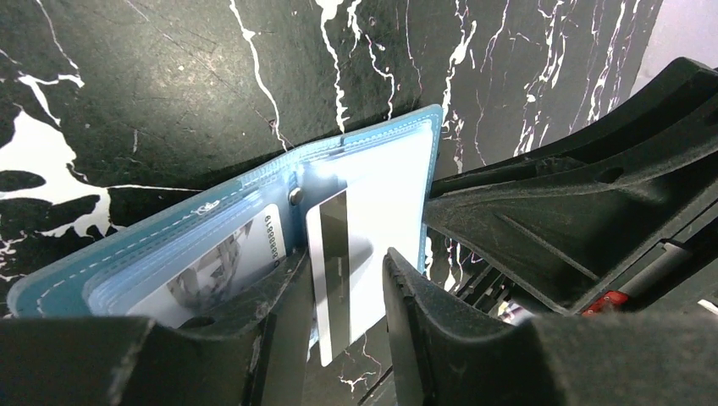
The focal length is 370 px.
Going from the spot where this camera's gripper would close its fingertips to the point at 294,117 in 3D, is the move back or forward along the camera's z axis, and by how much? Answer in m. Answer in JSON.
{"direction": "back", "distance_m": 0.028}

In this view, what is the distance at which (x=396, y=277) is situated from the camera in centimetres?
10.6

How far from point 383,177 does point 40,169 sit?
110 mm

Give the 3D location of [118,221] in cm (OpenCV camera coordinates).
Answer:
(-6.2, 0.4, 9.7)

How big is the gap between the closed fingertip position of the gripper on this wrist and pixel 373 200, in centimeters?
2.3

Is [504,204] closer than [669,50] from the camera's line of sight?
Yes

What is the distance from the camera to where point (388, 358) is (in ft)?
0.861

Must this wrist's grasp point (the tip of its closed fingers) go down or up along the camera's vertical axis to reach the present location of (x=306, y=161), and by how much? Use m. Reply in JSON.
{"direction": "up", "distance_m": 0.033}

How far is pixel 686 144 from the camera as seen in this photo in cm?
11.7

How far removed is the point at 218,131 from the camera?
0.106 meters

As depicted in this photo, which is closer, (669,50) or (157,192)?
(157,192)

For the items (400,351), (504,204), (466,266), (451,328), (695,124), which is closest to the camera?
(451,328)

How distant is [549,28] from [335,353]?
224 millimetres

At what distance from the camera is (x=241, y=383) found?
5.8 cm

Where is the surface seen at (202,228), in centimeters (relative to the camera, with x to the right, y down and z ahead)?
(-4.2, 0.6, 10.4)

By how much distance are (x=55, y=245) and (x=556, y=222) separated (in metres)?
0.172

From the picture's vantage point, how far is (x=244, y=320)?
0.241 ft

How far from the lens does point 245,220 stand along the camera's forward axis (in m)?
0.113

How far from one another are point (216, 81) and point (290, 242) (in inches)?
2.34

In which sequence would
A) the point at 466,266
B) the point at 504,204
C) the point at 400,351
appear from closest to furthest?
the point at 400,351 < the point at 504,204 < the point at 466,266

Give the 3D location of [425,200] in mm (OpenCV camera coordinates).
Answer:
(36, -3, 182)

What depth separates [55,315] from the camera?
0.084 metres

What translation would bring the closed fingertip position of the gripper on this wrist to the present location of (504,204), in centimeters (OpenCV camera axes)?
(6.9, -1.9, 1.0)

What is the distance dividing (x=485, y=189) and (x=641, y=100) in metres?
0.072

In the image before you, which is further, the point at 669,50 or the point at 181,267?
the point at 669,50

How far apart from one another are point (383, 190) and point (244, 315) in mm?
92

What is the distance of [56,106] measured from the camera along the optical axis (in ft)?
0.256
